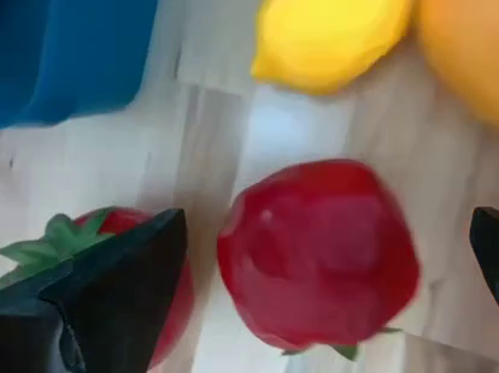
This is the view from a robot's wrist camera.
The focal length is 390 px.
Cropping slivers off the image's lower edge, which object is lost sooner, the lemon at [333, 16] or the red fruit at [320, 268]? The red fruit.
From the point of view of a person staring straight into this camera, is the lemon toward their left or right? Left.
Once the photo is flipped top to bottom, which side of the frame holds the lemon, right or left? Right.
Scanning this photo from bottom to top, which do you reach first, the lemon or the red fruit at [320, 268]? The red fruit.
